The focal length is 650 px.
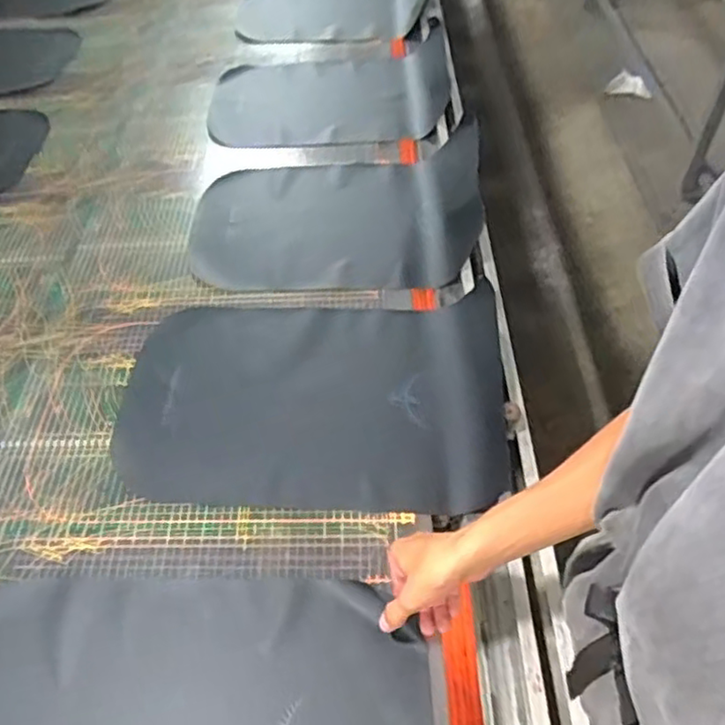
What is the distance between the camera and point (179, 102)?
133.2cm

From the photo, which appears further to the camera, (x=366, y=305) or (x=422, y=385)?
(x=366, y=305)

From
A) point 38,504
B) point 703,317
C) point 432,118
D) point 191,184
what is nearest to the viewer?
point 703,317

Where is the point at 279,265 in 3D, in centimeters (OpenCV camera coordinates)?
(-13.8, -15.3, 104.8)

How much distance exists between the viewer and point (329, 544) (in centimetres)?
69.8

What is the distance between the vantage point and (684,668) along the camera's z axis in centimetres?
35.4

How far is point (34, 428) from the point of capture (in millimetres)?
806

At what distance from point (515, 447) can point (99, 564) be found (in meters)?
0.49

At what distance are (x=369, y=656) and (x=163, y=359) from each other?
46.3cm

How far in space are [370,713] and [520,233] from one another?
188.3 cm

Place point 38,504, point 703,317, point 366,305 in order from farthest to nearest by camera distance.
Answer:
point 366,305, point 38,504, point 703,317

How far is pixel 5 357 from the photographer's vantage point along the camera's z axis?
878 mm

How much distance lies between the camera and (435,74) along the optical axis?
134.7 cm

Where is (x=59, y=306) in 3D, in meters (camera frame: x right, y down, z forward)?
(-0.453, -0.081, 0.945)

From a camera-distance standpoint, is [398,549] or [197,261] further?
[197,261]

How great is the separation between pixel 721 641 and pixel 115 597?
0.58 metres

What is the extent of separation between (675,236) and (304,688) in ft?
1.62

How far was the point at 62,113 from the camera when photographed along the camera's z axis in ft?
4.28

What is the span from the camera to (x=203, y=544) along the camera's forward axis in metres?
0.70

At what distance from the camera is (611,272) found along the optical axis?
2.15m

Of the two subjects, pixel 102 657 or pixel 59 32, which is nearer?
pixel 102 657

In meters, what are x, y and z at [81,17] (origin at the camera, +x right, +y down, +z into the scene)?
(-0.706, -0.856, 1.636)

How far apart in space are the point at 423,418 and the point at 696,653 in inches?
20.13
